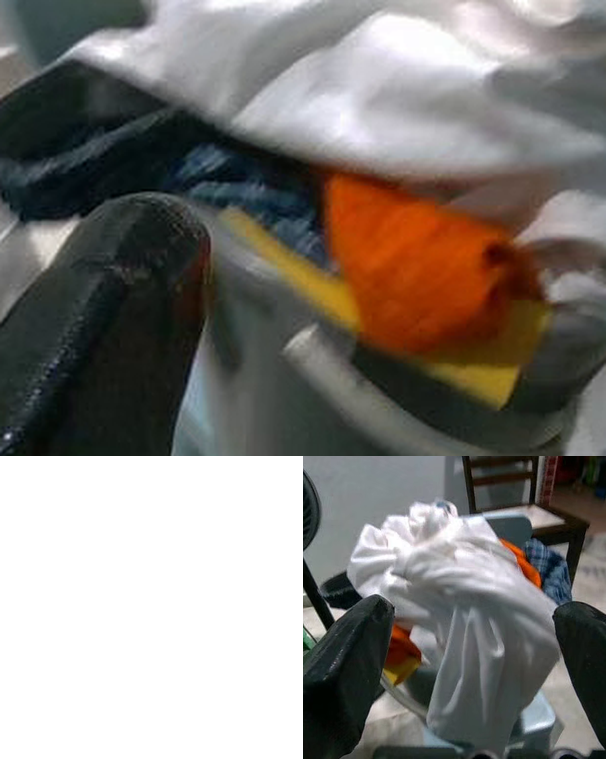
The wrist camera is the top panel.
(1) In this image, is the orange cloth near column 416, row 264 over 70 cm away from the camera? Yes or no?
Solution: no
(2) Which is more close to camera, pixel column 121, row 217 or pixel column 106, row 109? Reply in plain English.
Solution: Should be pixel column 121, row 217.
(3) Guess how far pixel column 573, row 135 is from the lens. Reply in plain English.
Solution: It's 28 cm away.
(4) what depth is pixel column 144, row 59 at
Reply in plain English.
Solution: 31 cm or so.
